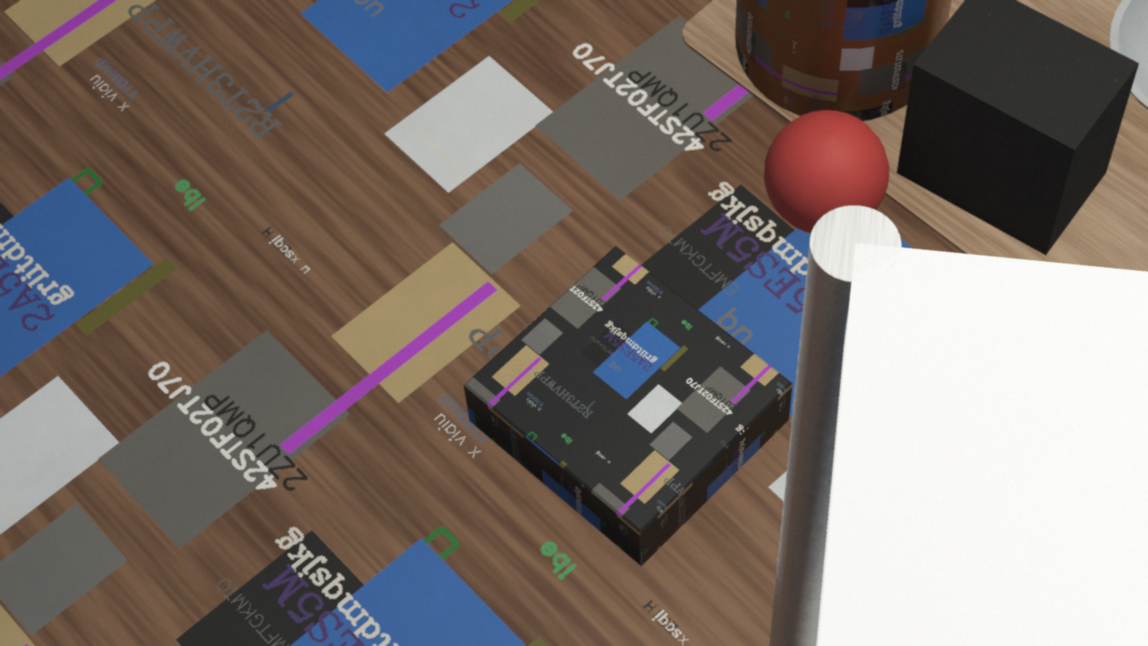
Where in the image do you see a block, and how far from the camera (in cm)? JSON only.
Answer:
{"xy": [1013, 118], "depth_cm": 75.2}

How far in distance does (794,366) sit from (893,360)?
13.97 inches

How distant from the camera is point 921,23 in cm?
78.8

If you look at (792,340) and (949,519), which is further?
(792,340)

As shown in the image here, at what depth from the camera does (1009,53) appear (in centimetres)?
76.5

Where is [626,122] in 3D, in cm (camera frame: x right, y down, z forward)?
(2.0, -7.6, 84.0)

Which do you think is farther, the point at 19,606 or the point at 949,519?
the point at 19,606

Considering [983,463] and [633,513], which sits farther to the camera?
[633,513]

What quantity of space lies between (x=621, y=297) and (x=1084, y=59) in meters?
0.179

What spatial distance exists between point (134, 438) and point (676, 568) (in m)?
0.197

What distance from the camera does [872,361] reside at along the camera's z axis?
1.407 ft

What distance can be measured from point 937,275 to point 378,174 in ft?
1.385

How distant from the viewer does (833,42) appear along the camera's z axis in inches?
30.93

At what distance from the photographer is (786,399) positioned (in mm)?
755

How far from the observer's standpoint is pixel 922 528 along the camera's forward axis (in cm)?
41.0

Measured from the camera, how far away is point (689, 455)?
73.6 centimetres

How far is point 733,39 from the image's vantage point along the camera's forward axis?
2.808ft

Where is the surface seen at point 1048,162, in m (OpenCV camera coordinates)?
(0.162, -0.055, 0.758)
